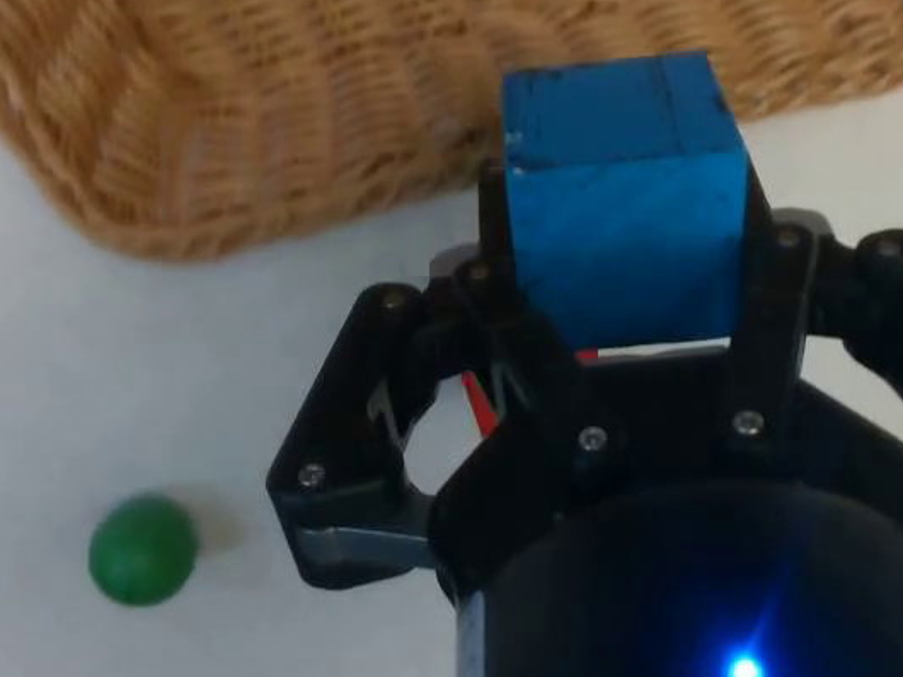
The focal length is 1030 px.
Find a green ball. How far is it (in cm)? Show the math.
Location: (142, 551)
Opposite edges: (108, 515), (180, 587)
Size in pixels = √((180 − 108)² + (587 − 515)²) = 102 px
Real size ≈ 4.3 cm
Depth = focal length × real size / size in pixels = 1030 × 4.3 / 102 = 43.4 cm
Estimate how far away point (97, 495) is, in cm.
45.0
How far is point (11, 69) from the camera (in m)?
0.286
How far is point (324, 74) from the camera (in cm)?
33.7
